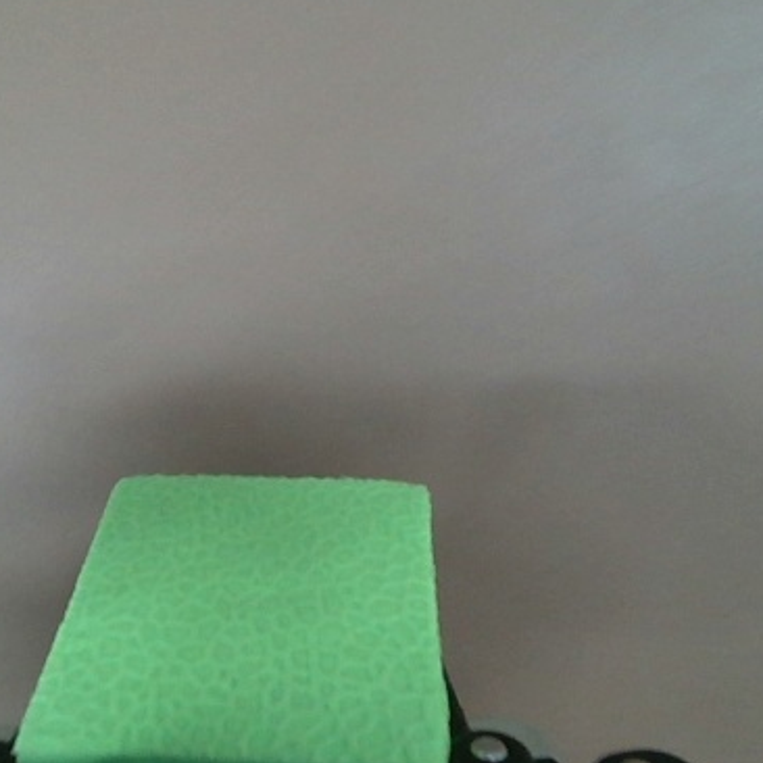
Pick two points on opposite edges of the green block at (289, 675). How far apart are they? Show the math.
Physical size ~ 5.6 cm
Opposite edges: (42, 675), (440, 675)
Size in the image = 440 - 42 = 398 px
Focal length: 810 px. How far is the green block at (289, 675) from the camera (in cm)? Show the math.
Depth = focal length * physical size / size in the image = 810 * 5.6 / 398 = 11.4 cm
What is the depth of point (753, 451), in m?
0.25
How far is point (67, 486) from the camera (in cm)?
30.0
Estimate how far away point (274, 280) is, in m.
0.27
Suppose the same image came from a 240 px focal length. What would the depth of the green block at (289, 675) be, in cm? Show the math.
Depth = focal length * physical size / size in the image = 240 * 5.6 / 398 = 3.4 cm
